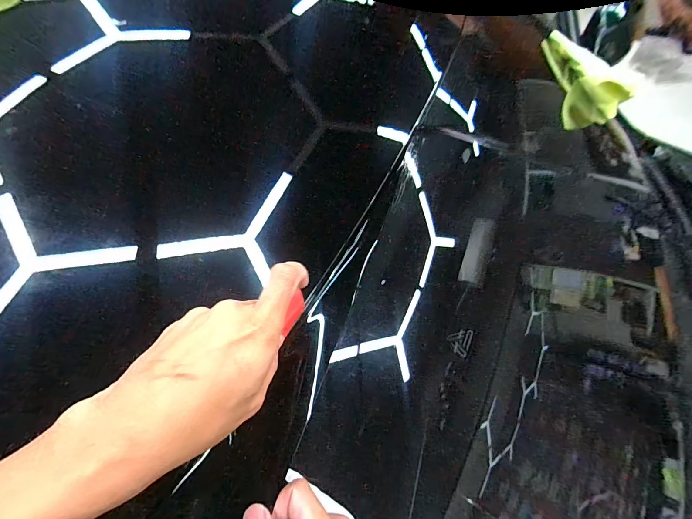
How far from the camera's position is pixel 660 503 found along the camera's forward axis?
1027 millimetres

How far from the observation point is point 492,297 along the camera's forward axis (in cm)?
148.1

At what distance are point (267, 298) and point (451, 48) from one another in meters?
1.308

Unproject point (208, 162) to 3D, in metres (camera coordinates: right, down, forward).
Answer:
(-0.341, -0.241, 0.849)

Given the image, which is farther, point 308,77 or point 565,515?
point 565,515

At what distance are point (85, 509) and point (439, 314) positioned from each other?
4.511 ft

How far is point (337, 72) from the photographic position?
877 millimetres

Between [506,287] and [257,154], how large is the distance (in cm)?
112.4

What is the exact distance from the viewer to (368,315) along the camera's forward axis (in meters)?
0.893

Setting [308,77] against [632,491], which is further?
[632,491]

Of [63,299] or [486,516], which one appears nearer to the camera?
[63,299]

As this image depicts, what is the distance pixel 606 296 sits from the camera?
3.869 ft

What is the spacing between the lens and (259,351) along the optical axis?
193mm

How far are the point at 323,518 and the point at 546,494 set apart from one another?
1488 mm

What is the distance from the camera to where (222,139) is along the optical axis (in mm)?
855

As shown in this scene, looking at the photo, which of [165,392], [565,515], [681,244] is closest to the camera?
[165,392]

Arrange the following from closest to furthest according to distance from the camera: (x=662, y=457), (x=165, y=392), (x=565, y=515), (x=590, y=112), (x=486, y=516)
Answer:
(x=165, y=392), (x=590, y=112), (x=662, y=457), (x=565, y=515), (x=486, y=516)

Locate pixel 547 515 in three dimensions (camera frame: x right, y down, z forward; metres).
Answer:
(0.737, 0.940, 1.259)

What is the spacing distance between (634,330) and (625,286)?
19.4 centimetres

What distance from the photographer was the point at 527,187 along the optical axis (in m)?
1.316

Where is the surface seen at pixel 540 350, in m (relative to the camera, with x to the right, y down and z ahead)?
(0.784, 0.368, 1.383)

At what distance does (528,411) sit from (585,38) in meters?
1.402

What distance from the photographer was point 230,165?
874 millimetres
